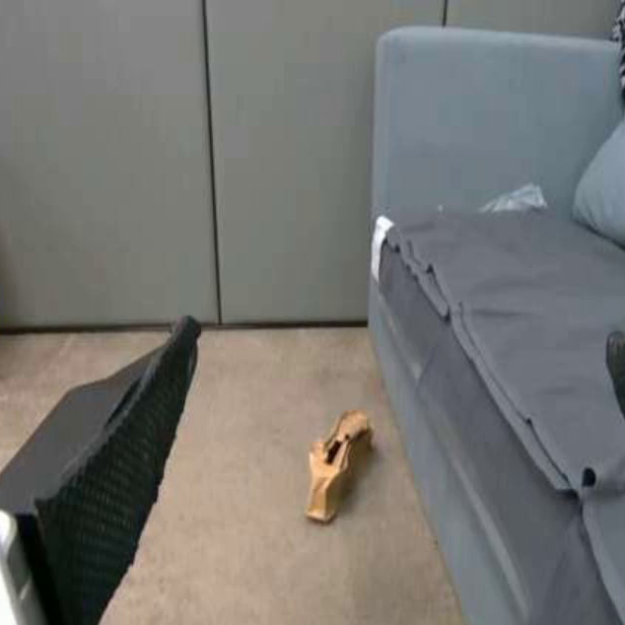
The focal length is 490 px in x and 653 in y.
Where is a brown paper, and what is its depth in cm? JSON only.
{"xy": [332, 459], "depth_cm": 77.3}
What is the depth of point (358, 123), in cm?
117.3
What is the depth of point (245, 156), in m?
1.155
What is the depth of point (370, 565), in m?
0.683
